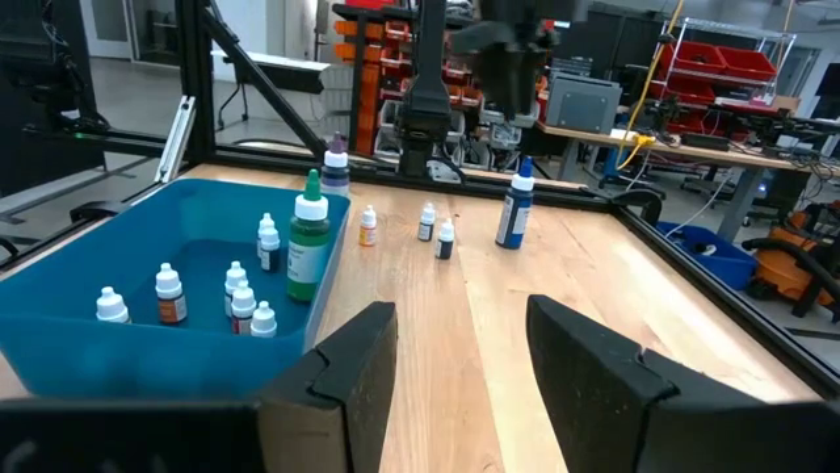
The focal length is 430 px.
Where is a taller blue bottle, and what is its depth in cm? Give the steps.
Pixel: (520, 192)
Edges: (506, 248), (529, 157)
Apparent span = sqrt((529 - 506)**2 + (248 - 157)**2) = 94 px
Physical span ~ 11.8 cm
Depth = focal length * physical span / apparent span = 430 * 11.8 / 94 = 54.0 cm
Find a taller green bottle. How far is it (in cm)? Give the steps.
Pixel: (310, 224)
Edges: (304, 301), (313, 170)
Apparent span = sqrt((313 - 304)**2 + (301 - 170)**2) = 131 px
Physical span ~ 11.3 cm
Depth = focal length * physical span / apparent span = 430 * 11.3 / 131 = 37.1 cm
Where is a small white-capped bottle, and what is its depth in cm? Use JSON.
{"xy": [112, 310], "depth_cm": 27.0}
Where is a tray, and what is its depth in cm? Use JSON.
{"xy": [80, 356], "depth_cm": 22.9}
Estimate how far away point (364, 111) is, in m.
2.572
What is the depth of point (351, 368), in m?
0.066
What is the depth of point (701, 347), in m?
0.406
